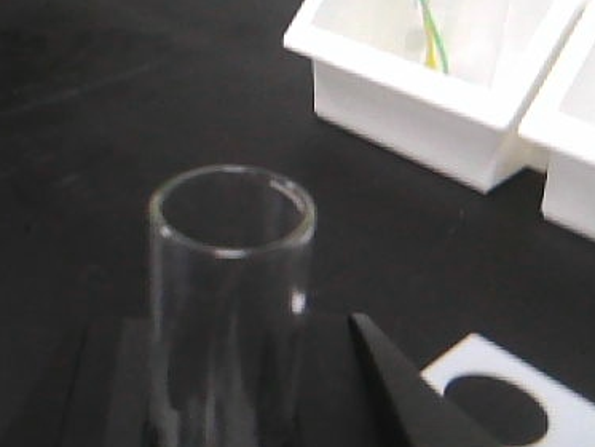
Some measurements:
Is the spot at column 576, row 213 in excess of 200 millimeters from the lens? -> yes
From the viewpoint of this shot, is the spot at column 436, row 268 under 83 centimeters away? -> yes
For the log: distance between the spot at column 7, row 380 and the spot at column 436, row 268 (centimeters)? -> approximately 21.1 centimeters
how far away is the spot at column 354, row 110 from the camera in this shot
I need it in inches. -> approximately 20.0 inches
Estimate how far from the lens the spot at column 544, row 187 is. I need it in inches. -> approximately 19.0 inches
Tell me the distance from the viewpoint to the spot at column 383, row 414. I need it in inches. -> approximately 3.6 inches
